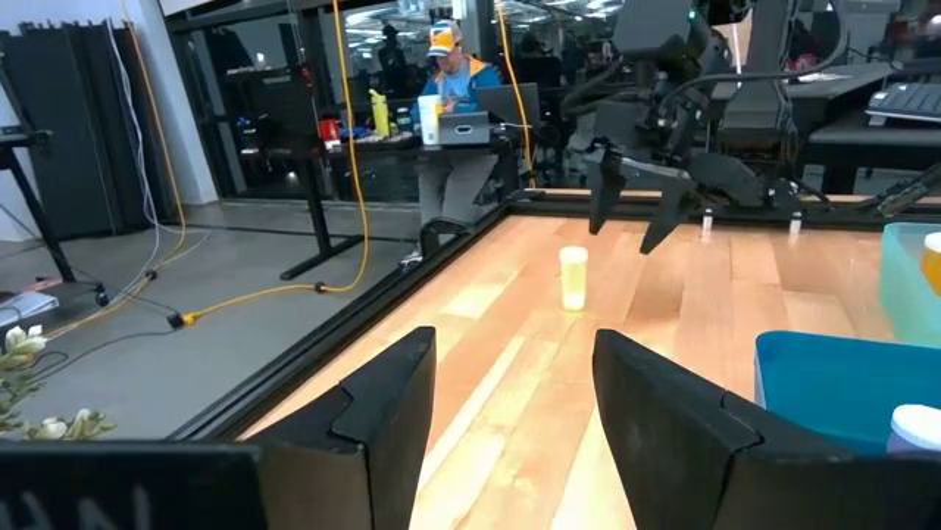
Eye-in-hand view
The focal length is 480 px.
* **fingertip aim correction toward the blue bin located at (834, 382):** 21 cm to the right / 11 cm down.
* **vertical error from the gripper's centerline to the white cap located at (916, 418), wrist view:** 9 cm down.
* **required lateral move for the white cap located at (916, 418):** Right.
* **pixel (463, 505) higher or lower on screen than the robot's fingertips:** Lower.
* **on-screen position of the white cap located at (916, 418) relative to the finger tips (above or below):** Below.
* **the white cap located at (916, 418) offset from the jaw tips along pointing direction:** 9 cm.
